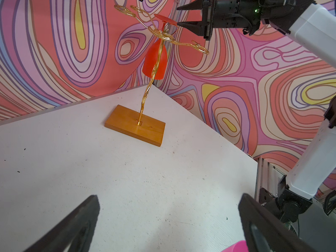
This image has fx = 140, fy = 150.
<question>Checking: how far is the spot at (195, 123) from my camera right now? [cm] Leave out the unit.</question>
<answer>73.0</answer>
<question>Checking: how far is the spot at (276, 103) from my camera right now? [cm] Leave out the unit.</question>
<answer>61.3</answer>
<question>Checking: how far is the spot at (248, 28) from my camera right now? [cm] Leave out the unit.</question>
<answer>35.2</answer>
<question>Checking: how far is the spot at (53, 135) from my camera right now? [cm] Leave out the unit.</question>
<answer>41.4</answer>
